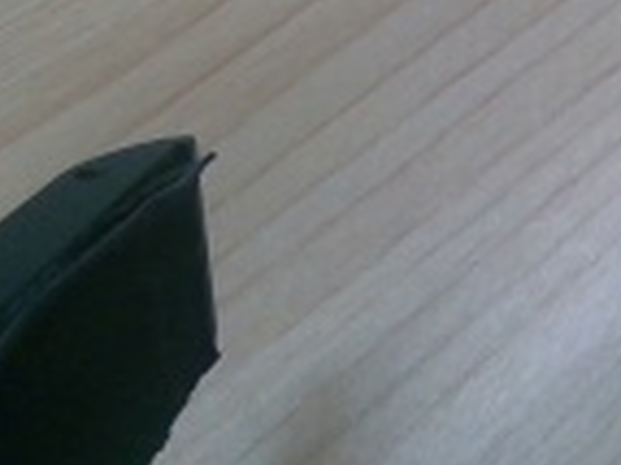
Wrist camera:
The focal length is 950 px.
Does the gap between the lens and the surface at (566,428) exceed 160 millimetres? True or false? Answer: False.
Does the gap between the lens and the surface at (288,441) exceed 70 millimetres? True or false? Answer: True.
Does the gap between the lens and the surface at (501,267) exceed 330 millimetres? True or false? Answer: False.
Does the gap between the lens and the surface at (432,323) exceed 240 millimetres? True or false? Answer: False.
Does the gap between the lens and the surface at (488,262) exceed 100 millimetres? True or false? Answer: True.
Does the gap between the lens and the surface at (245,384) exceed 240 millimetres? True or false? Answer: False.
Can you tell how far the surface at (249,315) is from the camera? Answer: The surface at (249,315) sits about 139 millimetres away.
